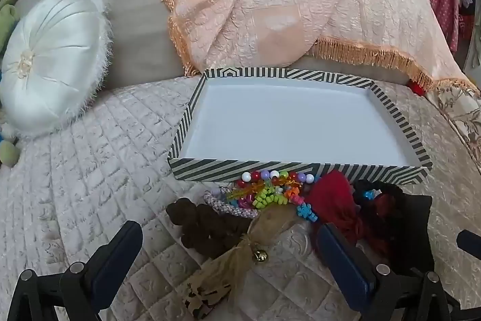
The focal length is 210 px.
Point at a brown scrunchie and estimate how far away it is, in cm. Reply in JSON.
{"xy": [198, 225], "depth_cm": 17.4}
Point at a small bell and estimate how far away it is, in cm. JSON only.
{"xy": [261, 256], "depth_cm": 16.3}
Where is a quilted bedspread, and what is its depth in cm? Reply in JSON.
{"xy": [62, 218], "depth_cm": 20.6}
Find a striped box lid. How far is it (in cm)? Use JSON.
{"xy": [198, 116], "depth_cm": 31.1}
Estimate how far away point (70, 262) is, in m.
0.17
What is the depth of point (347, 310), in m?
0.13
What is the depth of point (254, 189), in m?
0.19
